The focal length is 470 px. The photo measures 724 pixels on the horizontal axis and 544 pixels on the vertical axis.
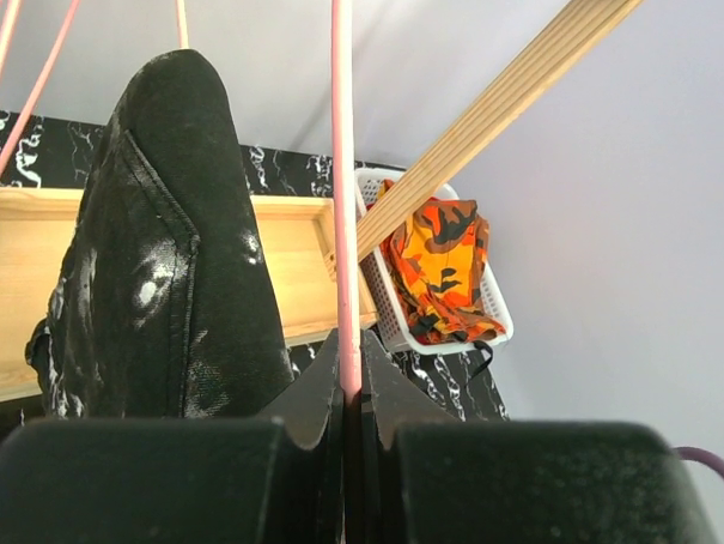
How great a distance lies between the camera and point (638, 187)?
28.67 inches

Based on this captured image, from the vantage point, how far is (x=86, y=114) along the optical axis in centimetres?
68.5

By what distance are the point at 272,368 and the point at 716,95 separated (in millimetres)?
768

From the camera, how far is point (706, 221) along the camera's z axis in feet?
2.156

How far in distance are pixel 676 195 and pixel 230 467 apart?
819mm

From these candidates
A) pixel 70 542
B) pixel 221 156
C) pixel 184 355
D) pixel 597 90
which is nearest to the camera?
pixel 70 542

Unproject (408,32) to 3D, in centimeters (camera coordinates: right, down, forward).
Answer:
(7.3, -37.4, 73.5)

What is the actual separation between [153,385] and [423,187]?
0.501 meters

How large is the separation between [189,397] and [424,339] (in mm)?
576

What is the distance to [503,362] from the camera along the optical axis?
3.030 feet

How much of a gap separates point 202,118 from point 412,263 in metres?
0.608

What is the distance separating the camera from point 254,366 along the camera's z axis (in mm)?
166

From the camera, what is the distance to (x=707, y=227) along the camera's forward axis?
65.6 cm

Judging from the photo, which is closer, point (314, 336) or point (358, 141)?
point (314, 336)

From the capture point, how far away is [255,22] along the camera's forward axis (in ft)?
2.085

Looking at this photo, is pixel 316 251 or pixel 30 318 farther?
pixel 316 251

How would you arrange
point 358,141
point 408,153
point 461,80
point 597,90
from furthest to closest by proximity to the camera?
1. point 408,153
2. point 358,141
3. point 461,80
4. point 597,90

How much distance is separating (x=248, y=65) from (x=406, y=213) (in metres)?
0.325

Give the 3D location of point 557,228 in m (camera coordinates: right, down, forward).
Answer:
(0.350, -0.078, 0.835)

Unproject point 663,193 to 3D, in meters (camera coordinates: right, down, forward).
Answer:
(0.457, -0.119, 0.701)

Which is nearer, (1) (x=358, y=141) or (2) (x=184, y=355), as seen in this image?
(2) (x=184, y=355)

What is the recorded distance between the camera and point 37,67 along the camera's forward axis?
23.51 inches

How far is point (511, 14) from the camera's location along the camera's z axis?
766 millimetres
